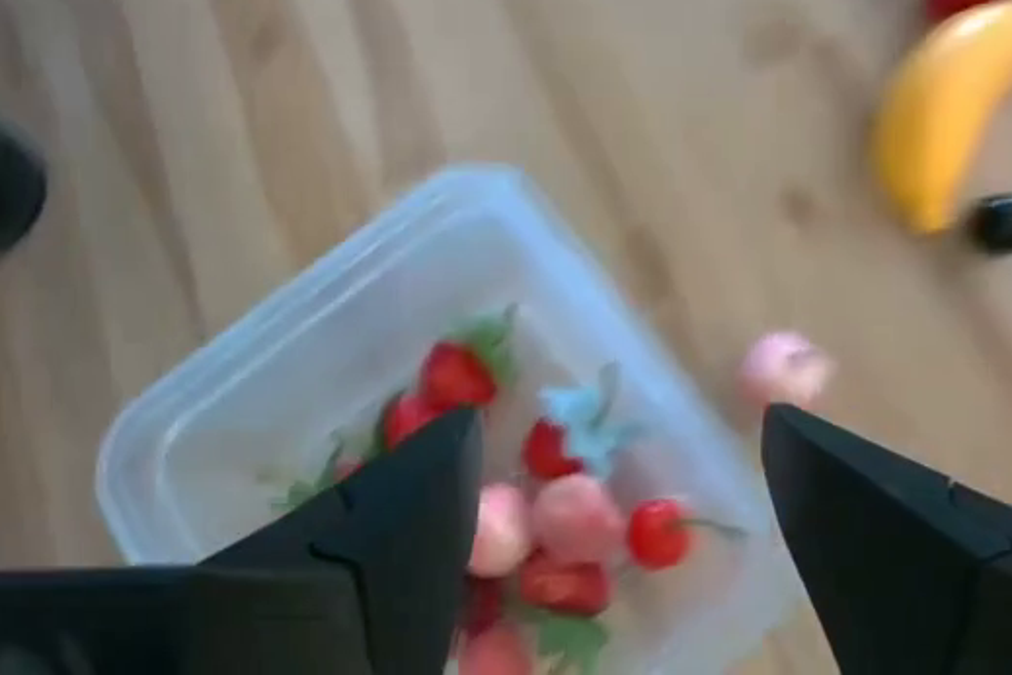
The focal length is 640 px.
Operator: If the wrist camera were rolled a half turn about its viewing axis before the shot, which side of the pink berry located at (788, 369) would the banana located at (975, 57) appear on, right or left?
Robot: left
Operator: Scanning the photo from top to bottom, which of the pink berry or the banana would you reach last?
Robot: the pink berry
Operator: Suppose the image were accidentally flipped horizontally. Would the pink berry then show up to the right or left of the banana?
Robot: right
